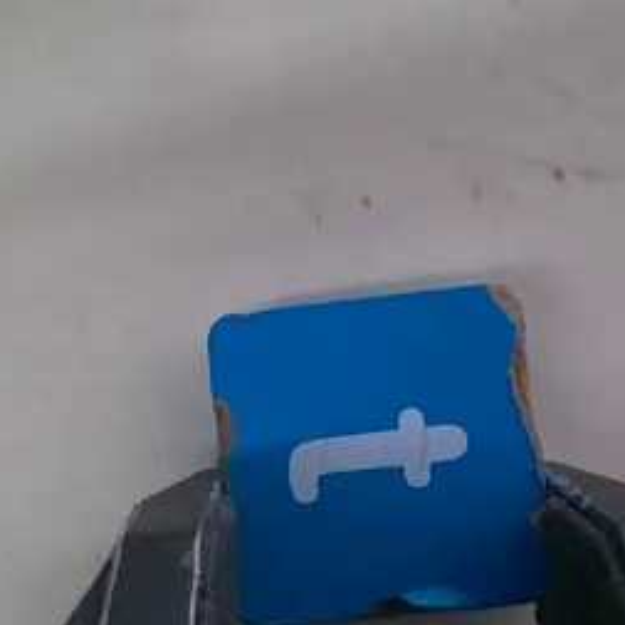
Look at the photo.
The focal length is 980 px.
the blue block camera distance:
9.3 cm
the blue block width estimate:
3.0 cm
